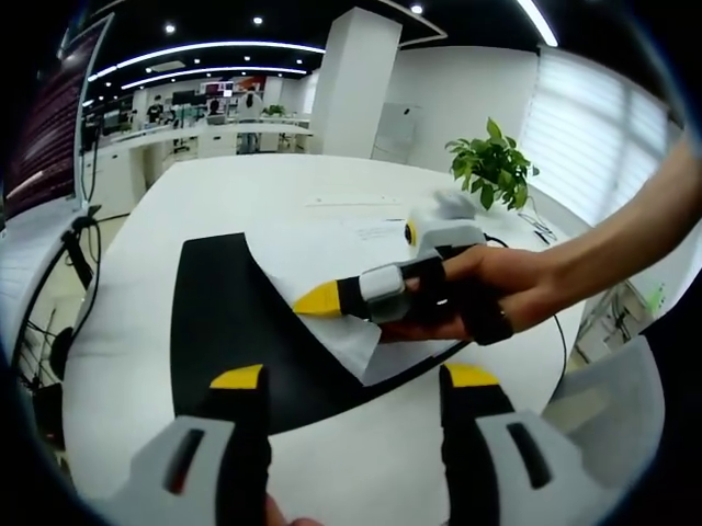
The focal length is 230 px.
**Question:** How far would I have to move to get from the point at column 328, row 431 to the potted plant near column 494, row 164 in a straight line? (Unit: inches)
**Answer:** 37.1 inches.

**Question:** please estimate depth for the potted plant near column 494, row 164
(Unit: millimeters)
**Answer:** 711 millimeters.

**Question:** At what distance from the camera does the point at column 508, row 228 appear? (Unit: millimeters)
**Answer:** 745 millimeters.

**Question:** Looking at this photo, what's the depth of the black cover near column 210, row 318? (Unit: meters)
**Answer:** 0.221 meters.

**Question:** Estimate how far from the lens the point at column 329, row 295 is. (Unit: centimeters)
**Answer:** 19.7 centimeters.

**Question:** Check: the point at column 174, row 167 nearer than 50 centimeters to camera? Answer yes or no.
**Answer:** No.

